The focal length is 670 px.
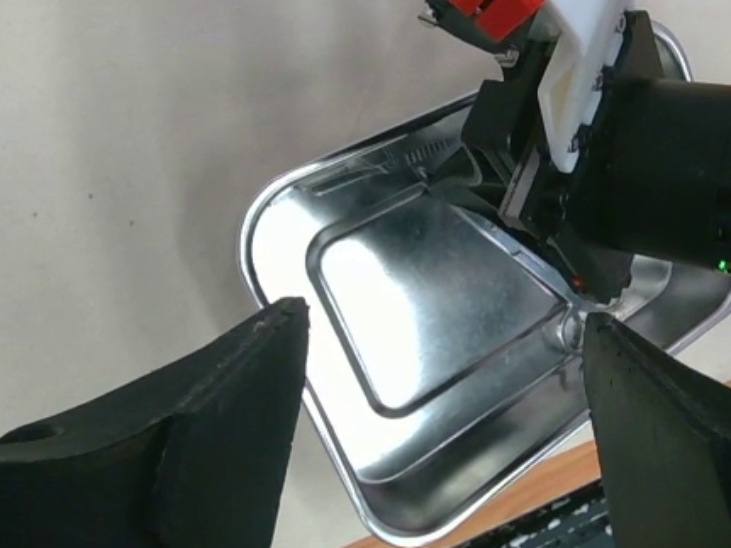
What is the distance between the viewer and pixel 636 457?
10.3cm

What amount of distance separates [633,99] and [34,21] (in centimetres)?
20.8

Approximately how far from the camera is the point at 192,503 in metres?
0.089

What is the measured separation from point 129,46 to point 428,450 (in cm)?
21.4

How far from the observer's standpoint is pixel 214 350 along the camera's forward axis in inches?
4.53

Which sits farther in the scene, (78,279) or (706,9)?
(706,9)

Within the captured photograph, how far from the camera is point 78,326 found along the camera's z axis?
0.258 metres

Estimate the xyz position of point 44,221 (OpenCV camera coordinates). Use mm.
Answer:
(-114, -19, 251)

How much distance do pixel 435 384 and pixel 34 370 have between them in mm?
164

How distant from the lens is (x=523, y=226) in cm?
17.7

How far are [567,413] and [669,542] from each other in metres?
0.219

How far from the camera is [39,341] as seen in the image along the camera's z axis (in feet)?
0.833

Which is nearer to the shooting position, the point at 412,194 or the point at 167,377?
the point at 167,377

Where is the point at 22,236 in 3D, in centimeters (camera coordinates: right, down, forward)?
(-12.1, -1.4, 24.9)

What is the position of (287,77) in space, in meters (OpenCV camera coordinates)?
(-0.032, -0.082, 0.278)

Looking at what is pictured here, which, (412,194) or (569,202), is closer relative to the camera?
(569,202)

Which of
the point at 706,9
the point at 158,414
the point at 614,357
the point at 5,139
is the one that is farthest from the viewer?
the point at 706,9

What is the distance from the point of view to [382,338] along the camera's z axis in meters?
0.304

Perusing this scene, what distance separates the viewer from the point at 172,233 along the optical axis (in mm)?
267

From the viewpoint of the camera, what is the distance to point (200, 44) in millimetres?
265

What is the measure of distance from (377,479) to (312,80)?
0.587ft

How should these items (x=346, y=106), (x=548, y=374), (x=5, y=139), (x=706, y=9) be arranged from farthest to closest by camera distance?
1. (x=706, y=9)
2. (x=548, y=374)
3. (x=346, y=106)
4. (x=5, y=139)

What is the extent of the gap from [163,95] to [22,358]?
0.108 metres
